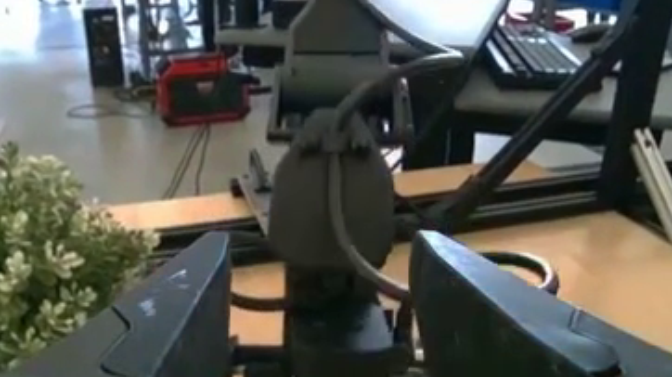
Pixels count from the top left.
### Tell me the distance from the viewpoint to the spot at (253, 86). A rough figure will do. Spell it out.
twelve feet

